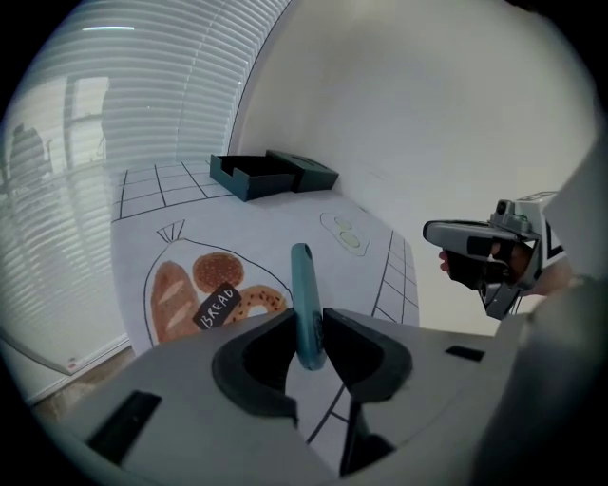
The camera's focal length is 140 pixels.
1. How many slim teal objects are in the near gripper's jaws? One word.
One
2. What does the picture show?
A gripper holds a slim teal object over a white surface with food drawings, with a dark open box behind it and another hand-held gripper at the right.
3. Can you estimate how far the spot at (222,129) is from the teal utility knife at (304,304)?
51.1 cm
4. Has the spot at (392,289) got more than 30 cm of space between it and the camera?
No
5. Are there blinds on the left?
Yes, there are white blinds on the left.
6. The spot at (191,252) further away than the spot at (275,121)?
No
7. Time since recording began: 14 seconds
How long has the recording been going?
14 seconds
8. Check if the spot at (428,244) is closer to camera than the teal utility knife at (304,304).
No
